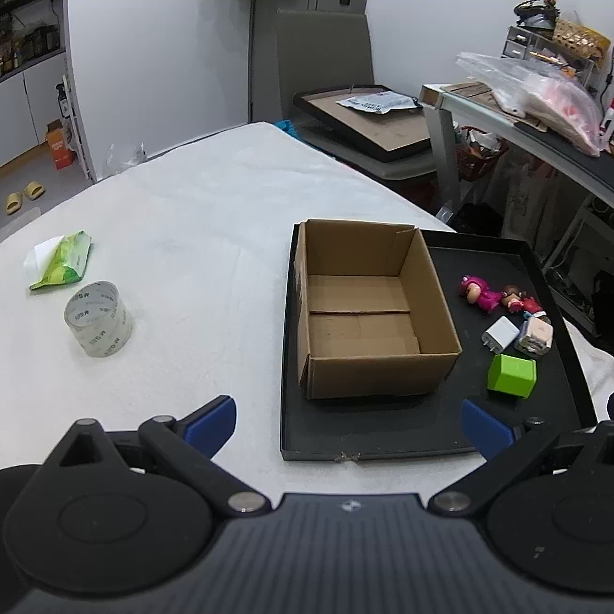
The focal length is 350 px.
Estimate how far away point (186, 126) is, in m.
1.454
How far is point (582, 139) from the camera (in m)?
0.438
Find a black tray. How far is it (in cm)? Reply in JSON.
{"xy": [365, 427], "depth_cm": 37.1}
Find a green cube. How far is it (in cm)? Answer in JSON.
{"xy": [512, 376], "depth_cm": 38.3}
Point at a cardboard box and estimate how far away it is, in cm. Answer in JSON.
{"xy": [376, 325], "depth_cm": 45.1}
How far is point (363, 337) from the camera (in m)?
0.438
